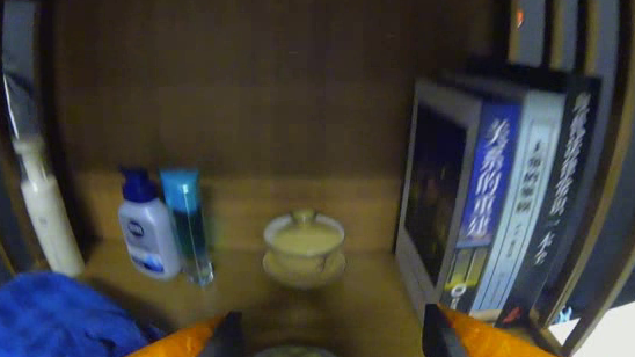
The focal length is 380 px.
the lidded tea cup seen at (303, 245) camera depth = 0.387 metres
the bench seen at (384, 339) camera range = 0.330 metres
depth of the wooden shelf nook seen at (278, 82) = 0.408 metres
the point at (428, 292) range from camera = 0.336 metres
